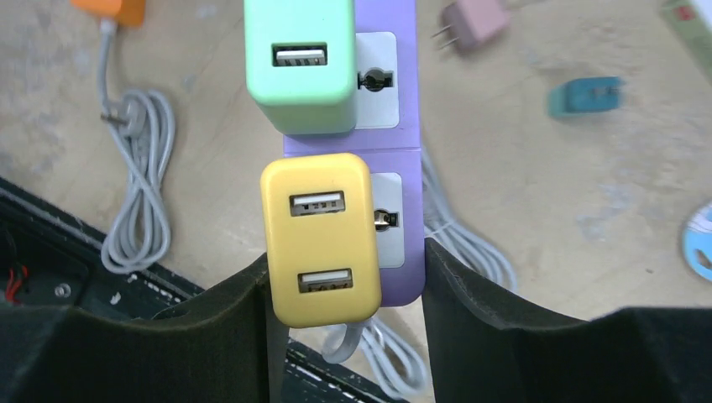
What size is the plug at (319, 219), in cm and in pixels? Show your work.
Real size ≈ 4.4 cm
Opposite edges: (313, 156), (329, 324)
Apparent size = sqrt((329 - 313)^2 + (324 - 156)^2) = 169 px
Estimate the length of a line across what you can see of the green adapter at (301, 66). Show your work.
Real size ≈ 2.6 cm
Opposite edges: (246, 68), (355, 65)
Apparent size = sqrt((355 - 246)^2 + (68 - 65)^2) = 109 px
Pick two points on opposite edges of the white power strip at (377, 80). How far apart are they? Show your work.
Real size ≈ 3.2 cm
Opposite edges: (377, 32), (377, 128)
Apparent size = 128 - 32 = 96 px
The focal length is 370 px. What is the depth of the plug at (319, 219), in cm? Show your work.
Depth = focal length * real size / apparent size = 370 * 4.4 / 169 = 9.6 cm
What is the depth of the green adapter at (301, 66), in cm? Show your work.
Depth = focal length * real size / apparent size = 370 * 2.6 / 109 = 8.8 cm
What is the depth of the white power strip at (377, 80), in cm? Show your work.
Depth = focal length * real size / apparent size = 370 * 3.2 / 96 = 12.3 cm
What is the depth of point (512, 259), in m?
0.358
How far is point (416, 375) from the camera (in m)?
0.374
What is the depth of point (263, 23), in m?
0.085
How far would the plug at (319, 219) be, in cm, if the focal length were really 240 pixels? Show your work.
Depth = focal length * real size / apparent size = 240 * 4.4 / 169 = 6.2 cm
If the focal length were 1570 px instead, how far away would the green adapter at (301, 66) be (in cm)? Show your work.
Depth = focal length * real size / apparent size = 1570 * 2.6 / 109 = 37.4 cm
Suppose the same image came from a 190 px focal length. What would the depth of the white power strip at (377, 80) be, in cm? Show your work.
Depth = focal length * real size / apparent size = 190 * 3.2 / 96 = 6.3 cm
